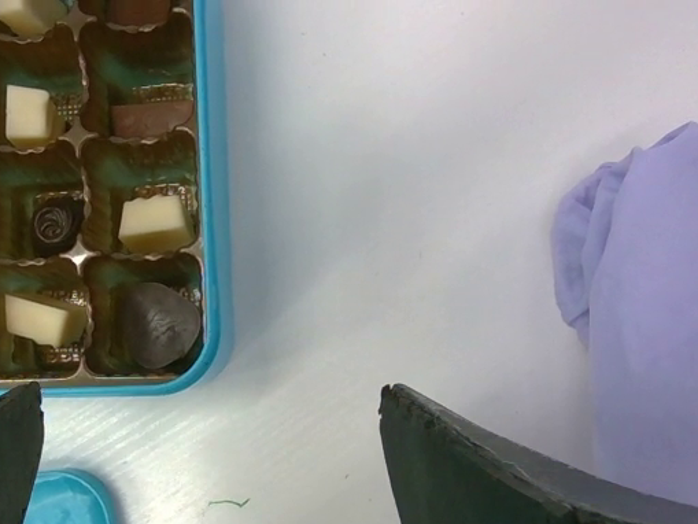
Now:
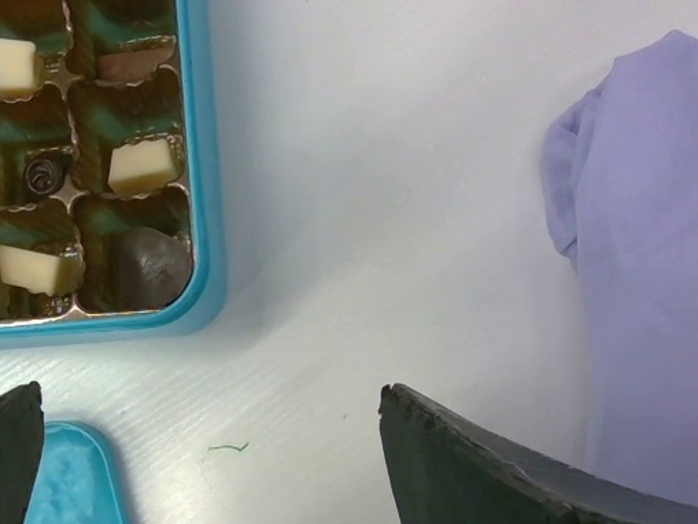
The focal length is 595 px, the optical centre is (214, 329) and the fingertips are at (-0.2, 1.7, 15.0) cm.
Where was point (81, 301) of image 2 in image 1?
[88, 359]
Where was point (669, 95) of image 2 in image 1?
[688, 192]
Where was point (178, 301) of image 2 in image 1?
[190, 368]
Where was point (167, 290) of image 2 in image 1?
[174, 347]
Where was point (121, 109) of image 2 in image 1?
[133, 158]
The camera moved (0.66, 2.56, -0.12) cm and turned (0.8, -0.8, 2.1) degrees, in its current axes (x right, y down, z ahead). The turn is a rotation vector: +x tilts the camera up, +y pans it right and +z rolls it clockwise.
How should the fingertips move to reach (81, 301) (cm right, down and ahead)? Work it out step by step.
Same point in image 1: (88, 359)
Lens distortion: small
Without the rotation = (88, 359) rotated by (-0.8, 0.8, -2.1) degrees = (98, 372)
Shift in y = 372 - 301 = 71 px
Pixels from centre = 372 - 329 = 43 px
Depth = (focal length * move down - pixels from centre * move ahead) / shift = (595 * 2.56 - 43 * (-0.12)) / 71 = (1523.2 - (-5.16)) / 71 = 1528.36 / 71 = 21.5 cm
Right of the camera = (x - centre x) * depth / focal length = (81 - 214) * 21.5 / 595 = -4.8 cm
Down from the camera = (y - centre y) * depth / focal length = (301 - 329) * 21.5 / 595 = -1.0 cm
Offset = (right, down, depth) - fingertips = (-4.8, -1.0, 21.5) - (-0.2, 1.7, 15.0) = (-4.6, -2.7, 6.5) cm
Would the fingertips close on that exact spot? no
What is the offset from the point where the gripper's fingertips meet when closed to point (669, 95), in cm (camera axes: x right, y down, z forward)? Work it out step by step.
Same point in image 1: (688, 192)
Lens distortion: small
Without the rotation = (688, 192) rotated by (-0.8, 0.8, -2.1) degrees = (695, 182)
Shift in y = 182 - 95 = 87 px
Pixels from centre = 182 - 329 = -147 px
Depth = (focal length * move down - pixels from centre * move ahead) / shift = (595 * 2.56 - (-147) * (-0.12)) / 87 = (1523.2 - 17.64) / 87 = 1505.56 / 87 = 17.3 cm
Right of the camera ~ 13.4 cm
Down from the camera ~ -6.9 cm
Offset = (right, down, depth) - fingertips = (13.4, -6.9, 17.3) - (-0.2, 1.7, 15.0) = (13.6, -8.6, 2.3) cm
Would the fingertips close on that exact spot? no
